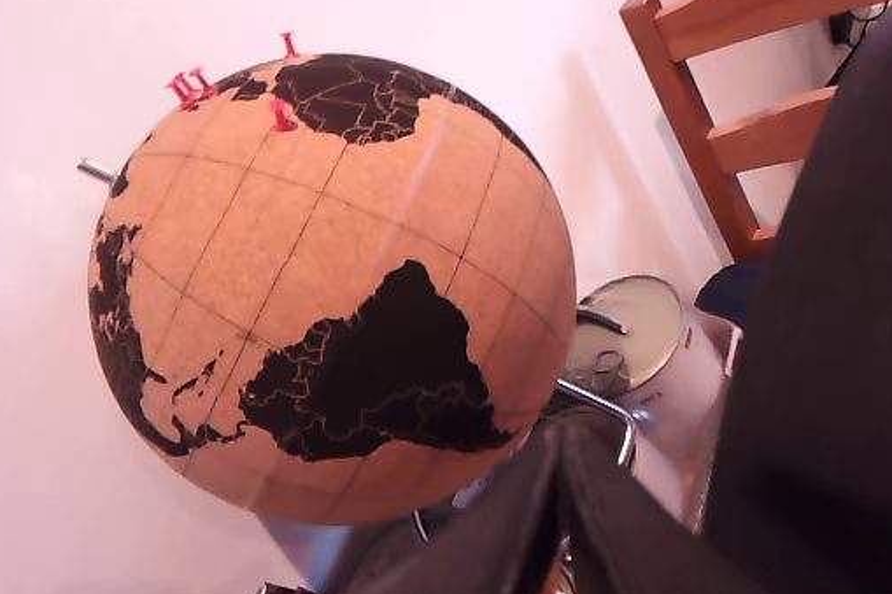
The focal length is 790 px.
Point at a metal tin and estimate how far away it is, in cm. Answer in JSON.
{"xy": [637, 337], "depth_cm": 51.8}
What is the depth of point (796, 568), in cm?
12.3
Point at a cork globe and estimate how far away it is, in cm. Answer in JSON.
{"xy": [330, 286], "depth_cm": 30.8}
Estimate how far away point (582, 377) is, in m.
0.527
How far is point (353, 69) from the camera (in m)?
0.352
